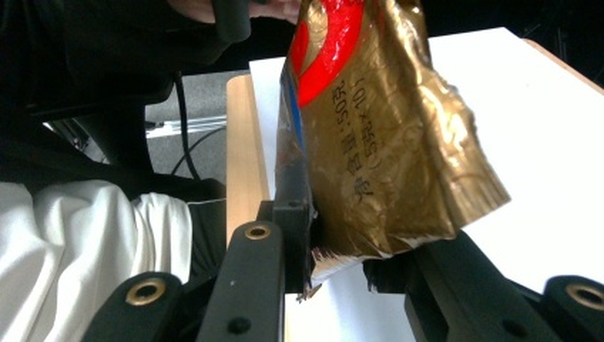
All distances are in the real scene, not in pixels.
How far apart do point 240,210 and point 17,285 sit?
20.6 centimetres

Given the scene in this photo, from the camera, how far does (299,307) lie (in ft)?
0.914

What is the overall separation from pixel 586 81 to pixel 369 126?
604 mm

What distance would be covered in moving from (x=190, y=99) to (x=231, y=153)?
134.2cm

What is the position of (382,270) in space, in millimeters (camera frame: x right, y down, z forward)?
(21, 26, 81)

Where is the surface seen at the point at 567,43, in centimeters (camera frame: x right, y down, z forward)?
(105.9, -50.6, 122.5)

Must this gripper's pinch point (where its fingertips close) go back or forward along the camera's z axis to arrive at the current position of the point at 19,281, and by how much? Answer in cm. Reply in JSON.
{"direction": "forward", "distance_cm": 15.4}

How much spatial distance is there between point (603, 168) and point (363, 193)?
0.449 meters

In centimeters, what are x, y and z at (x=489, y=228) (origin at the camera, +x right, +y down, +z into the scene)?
(19.5, 6.0, 31.9)

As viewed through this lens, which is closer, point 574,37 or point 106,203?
point 106,203

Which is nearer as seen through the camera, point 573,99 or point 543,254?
point 543,254

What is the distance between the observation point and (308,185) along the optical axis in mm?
87

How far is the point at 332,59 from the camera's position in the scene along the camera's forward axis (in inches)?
2.85

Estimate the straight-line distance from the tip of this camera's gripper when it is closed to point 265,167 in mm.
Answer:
290

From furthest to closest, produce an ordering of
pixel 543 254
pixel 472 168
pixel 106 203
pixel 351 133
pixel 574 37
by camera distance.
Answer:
1. pixel 574 37
2. pixel 106 203
3. pixel 543 254
4. pixel 351 133
5. pixel 472 168

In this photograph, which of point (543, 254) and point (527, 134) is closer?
point (543, 254)

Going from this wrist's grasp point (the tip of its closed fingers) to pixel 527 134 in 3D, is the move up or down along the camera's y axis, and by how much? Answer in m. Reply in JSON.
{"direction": "up", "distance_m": 0.054}

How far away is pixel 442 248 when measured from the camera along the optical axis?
0.222ft

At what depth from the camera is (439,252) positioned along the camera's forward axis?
0.218 feet

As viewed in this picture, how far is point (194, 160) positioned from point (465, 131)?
4.577 feet

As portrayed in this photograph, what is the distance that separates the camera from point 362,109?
0.211ft

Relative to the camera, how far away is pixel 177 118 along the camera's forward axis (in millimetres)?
1506

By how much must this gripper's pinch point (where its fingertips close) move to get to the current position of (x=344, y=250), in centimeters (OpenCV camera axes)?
(0.2, 1.3, -3.5)

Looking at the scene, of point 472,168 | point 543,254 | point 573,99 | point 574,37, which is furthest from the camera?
point 574,37

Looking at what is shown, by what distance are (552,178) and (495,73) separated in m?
0.222

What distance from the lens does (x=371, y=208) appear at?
6.4cm

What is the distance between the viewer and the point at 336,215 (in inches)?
3.03
